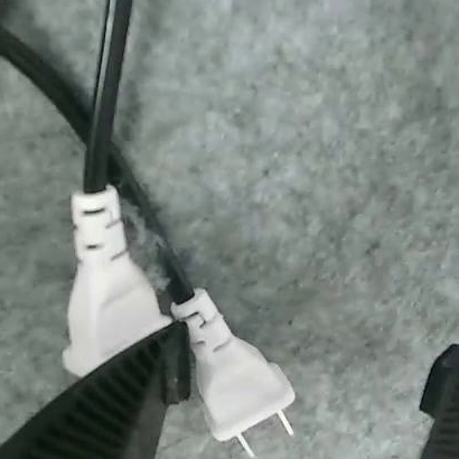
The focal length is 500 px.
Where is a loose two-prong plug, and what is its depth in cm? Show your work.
Location: (237, 386)
Edges: (190, 300), (259, 422)
Size in pixels = sqrt((259 - 190)^2 + (422 - 300)^2) = 140 px
Real size: about 3.8 cm
Depth = focal length * real size / size in pixels = 500 * 3.8 / 140 = 13.6 cm
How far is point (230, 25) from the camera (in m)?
0.110
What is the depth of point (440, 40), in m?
0.124
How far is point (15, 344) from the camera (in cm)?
12.8
